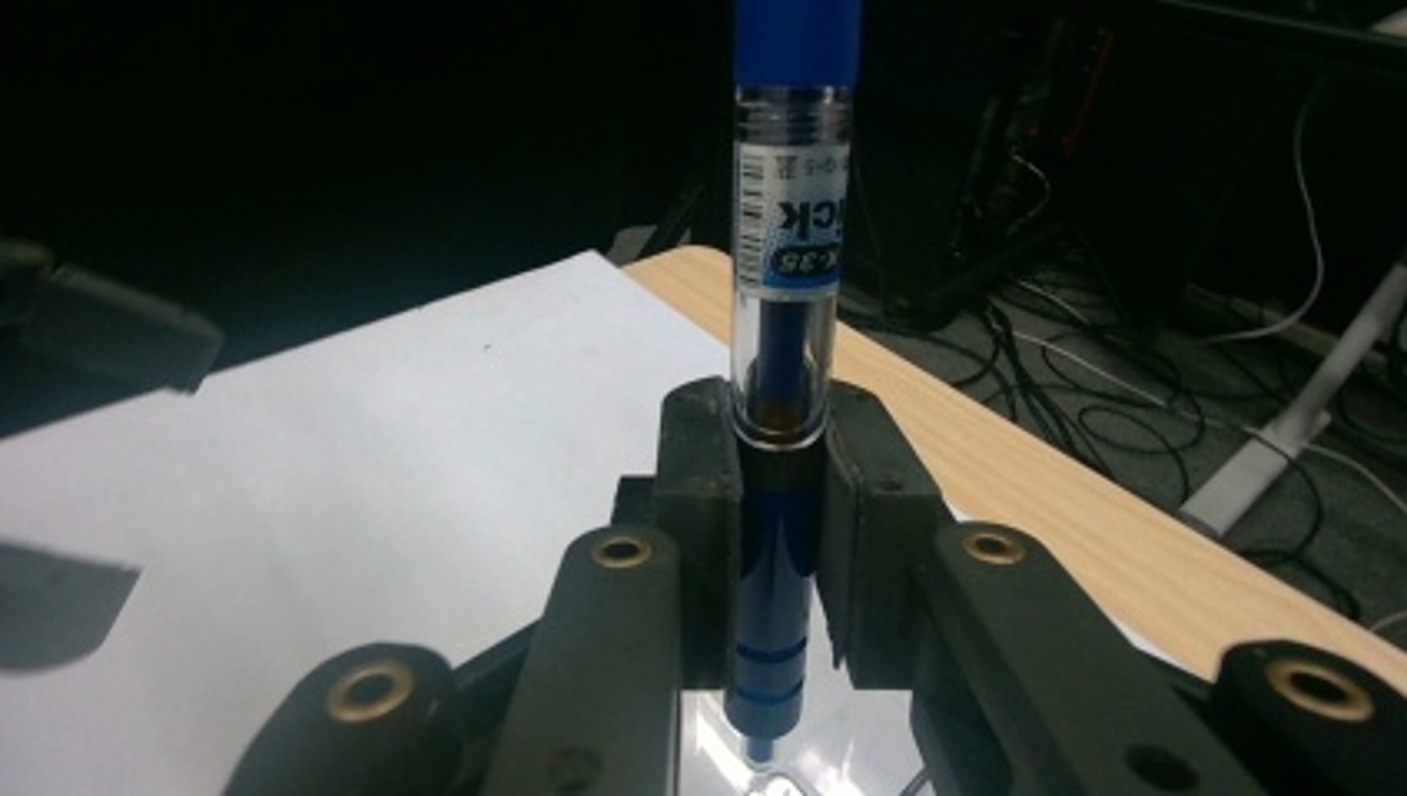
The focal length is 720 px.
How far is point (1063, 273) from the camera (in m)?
1.71
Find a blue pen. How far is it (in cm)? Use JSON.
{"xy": [798, 34], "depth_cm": 7.1}
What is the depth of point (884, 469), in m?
0.08
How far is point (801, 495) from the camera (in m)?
0.09
